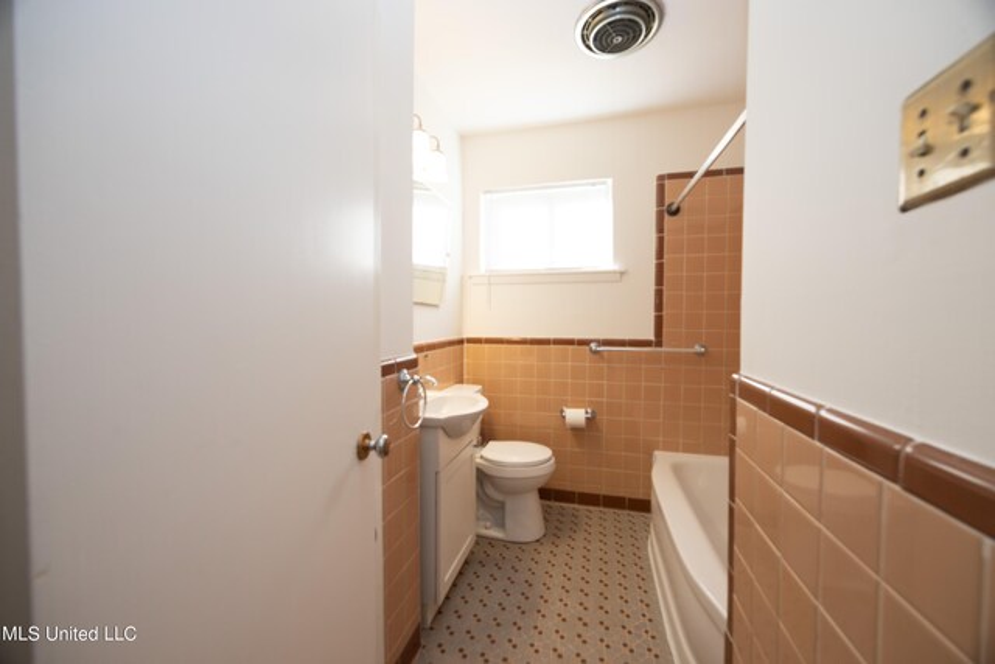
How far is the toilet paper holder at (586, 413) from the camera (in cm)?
213.5
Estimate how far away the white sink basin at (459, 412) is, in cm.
148.8
